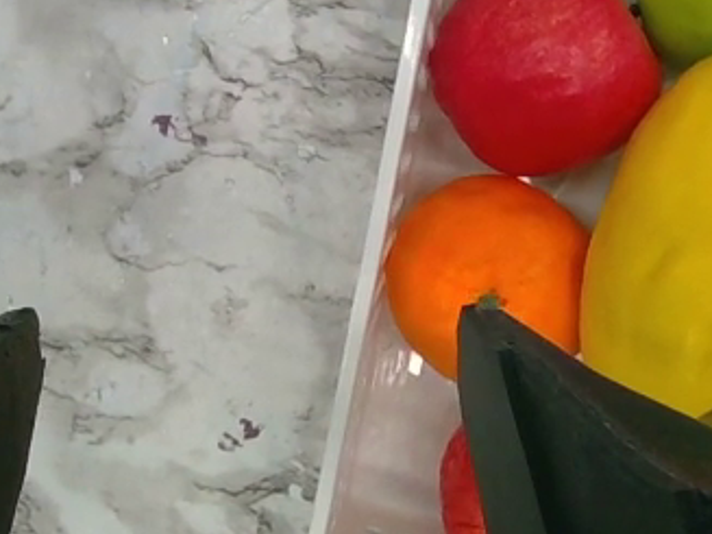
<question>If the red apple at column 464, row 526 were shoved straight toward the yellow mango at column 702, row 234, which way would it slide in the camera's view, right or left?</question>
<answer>Right.</answer>
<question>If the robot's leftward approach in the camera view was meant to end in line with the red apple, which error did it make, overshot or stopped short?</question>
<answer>Overshot.</answer>
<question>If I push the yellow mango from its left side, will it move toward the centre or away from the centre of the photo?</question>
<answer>Away from the centre.</answer>
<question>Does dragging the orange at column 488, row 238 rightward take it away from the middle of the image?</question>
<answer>Yes.</answer>
